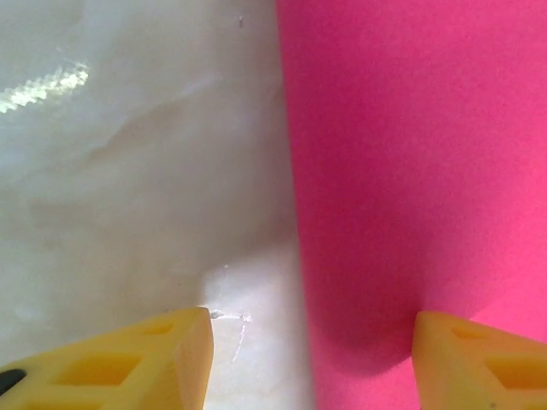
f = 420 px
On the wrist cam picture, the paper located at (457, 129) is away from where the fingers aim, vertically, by 0.04 m up.
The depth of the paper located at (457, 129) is 0.10 m.
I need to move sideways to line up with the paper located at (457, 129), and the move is 0.03 m right.
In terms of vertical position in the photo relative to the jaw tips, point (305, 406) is further down.
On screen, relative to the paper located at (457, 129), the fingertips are lower.
